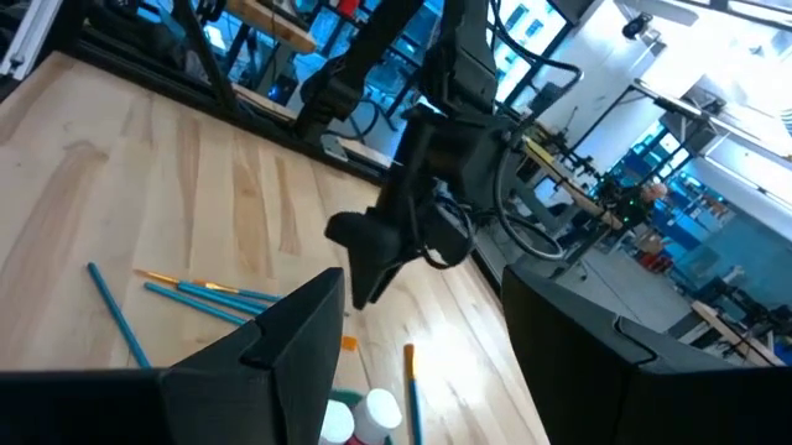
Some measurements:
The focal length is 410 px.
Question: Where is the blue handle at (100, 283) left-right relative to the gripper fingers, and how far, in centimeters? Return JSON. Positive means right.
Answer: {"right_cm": -23.9}

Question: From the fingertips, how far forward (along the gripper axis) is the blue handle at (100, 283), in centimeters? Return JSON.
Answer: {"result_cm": 17.7}

